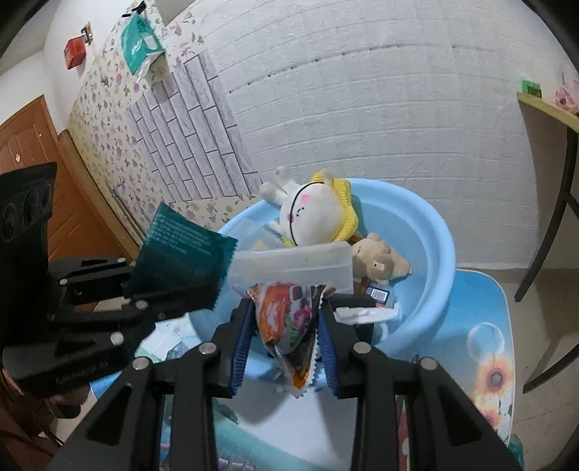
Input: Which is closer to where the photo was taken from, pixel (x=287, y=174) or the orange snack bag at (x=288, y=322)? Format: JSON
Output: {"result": "orange snack bag at (x=288, y=322)"}
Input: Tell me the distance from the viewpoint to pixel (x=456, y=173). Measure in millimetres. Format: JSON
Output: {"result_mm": 512}
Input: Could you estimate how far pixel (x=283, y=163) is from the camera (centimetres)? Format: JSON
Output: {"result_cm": 73.6}
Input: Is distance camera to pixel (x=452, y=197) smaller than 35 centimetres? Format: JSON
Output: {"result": false}
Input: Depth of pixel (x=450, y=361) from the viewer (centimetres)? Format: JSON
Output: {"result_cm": 14.8}
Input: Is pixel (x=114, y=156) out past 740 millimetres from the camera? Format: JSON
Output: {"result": true}
